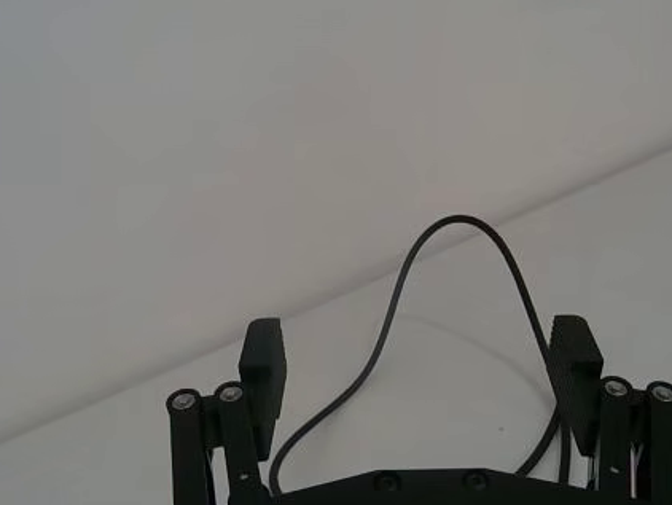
### Which is closer: the spot at pixel (228, 352), the spot at pixel (453, 501)?
A) the spot at pixel (228, 352) B) the spot at pixel (453, 501)
B

### Need the farther of the spot at pixel (451, 274) and the spot at pixel (182, 53) from the camera.
A) the spot at pixel (182, 53) B) the spot at pixel (451, 274)
B

### Give the depth of the spot at pixel (461, 362) relative to the camera.
A) 364 millimeters B) 998 millimeters C) 603 millimeters
A

### Say the depth of the spot at pixel (120, 357).
A) 788 millimeters B) 409 millimeters C) 213 millimeters D) 1517 millimeters
B

